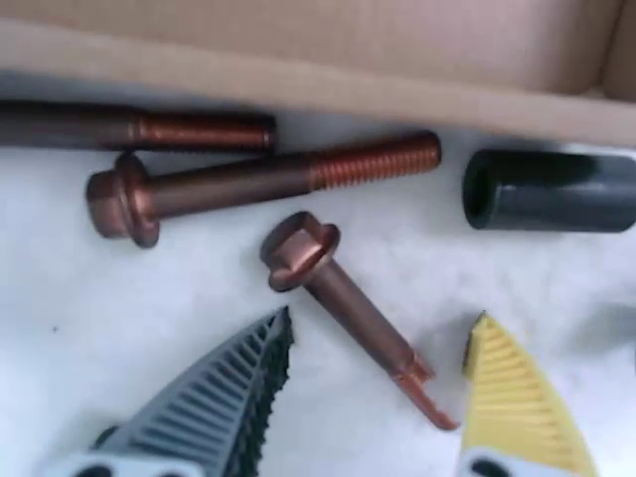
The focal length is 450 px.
Which of the two, the longer bolt at x=259, y=183 or the surface at x=543, y=369, is further from the camera?
Answer:
the surface at x=543, y=369
Estimate depth: the surface at x=309, y=386.
Answer:
4.7 inches
How much distance lies between the longer bolt at x=259, y=183 and the surface at x=431, y=314, point to point?
Answer:
2.1 inches
Tell me if the surface at x=151, y=430 is nearer to the camera than 2 inches. Answer yes or no.
Answer:
no
Does the surface at x=431, y=314 fall at a range of less than 7 inches from the camera? Answer yes or no.
Answer:
yes
